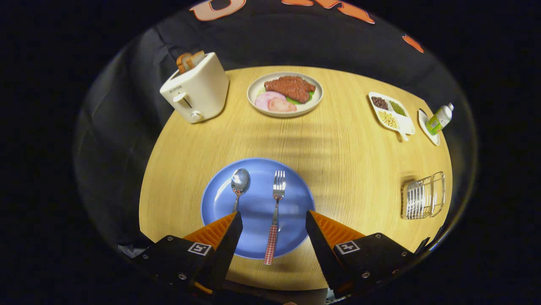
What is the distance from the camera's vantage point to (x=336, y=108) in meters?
0.321

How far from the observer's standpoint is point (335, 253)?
0.205 feet

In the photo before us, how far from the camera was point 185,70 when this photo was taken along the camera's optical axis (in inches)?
8.94

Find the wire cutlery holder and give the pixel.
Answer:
(424, 195)

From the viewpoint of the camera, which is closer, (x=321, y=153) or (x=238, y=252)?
(x=238, y=252)

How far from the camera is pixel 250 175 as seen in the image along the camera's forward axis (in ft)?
0.875

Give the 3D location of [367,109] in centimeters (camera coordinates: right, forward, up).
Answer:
(26.9, 30.8, 16.1)

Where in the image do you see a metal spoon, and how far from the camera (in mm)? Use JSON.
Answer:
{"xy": [240, 182], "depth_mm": 250}

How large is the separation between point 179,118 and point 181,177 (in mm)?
243

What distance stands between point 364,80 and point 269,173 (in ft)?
1.752

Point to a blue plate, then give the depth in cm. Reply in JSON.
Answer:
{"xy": [220, 199], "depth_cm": 24.8}

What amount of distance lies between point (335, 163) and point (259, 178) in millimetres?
156

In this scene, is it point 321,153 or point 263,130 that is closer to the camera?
point 321,153

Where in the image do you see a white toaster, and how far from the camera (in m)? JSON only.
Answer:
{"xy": [195, 86], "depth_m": 0.228}

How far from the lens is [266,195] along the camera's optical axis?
249 millimetres

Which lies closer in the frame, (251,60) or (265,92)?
(265,92)

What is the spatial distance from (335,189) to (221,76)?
1.530ft

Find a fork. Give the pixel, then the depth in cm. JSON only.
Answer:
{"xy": [274, 211], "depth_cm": 22.8}

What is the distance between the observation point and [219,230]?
101mm

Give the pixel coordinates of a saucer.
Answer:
(422, 122)

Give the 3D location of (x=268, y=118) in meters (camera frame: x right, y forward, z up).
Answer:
(-0.014, 0.331, 0.111)

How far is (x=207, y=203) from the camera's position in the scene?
0.234 metres

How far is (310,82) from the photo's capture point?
0.350 metres
